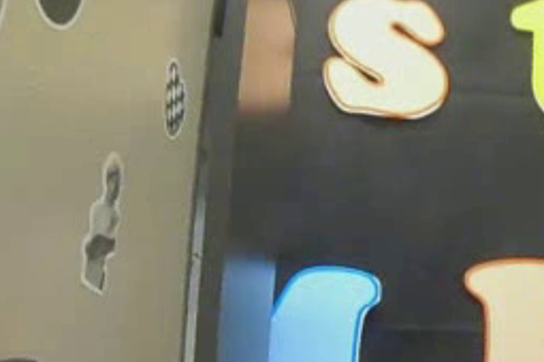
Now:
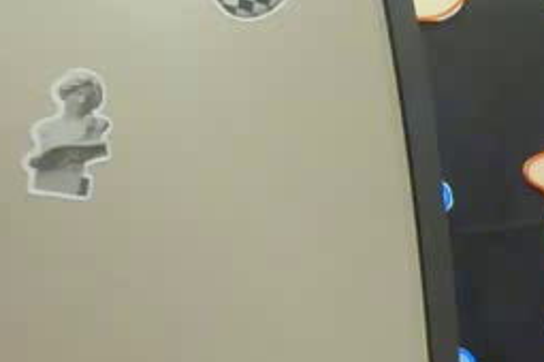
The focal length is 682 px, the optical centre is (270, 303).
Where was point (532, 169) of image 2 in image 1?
[473, 277]
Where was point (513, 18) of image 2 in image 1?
[491, 122]
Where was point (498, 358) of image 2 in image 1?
out of view
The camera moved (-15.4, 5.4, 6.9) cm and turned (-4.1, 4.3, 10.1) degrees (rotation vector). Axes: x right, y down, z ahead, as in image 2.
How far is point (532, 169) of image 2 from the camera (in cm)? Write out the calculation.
Match in image 1: (473, 277)
Lens distortion: too large to triangulate
Estimated depth: about 83.1 cm
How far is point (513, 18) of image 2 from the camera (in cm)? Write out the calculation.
Match in image 1: (491, 122)
Lens distortion: too large to triangulate
Estimated depth: about 84.0 cm
